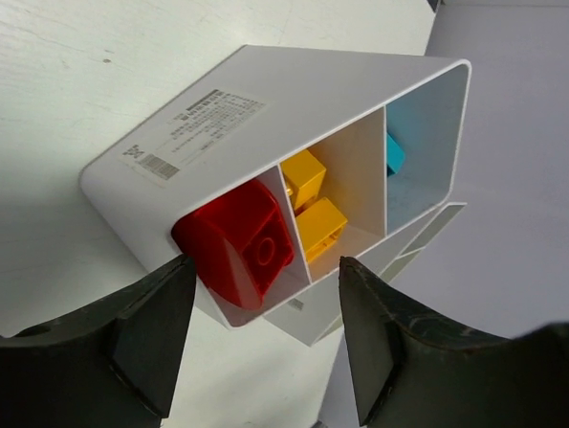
How far into the scene is the cyan lego @ (394, 151), counting from the camera (inches)? A rough figure will do. Leave out the unit. 9
The spot at pixel (224, 159) vs the spot at pixel (471, 322), which is nearer the lens? spot at pixel (224, 159)
Find out if the spot at pixel (426, 168) is farther than 20 in from the camera nope
what depth is the spot at pixel (508, 25) at
In inches, please. A rough figure will do. Leave out the unit. 20
Estimate the real-world distance between the spot at pixel (95, 325) and the cyan lego @ (394, 151). In inches, please. A rough figure will do. Leave out the unit. 8
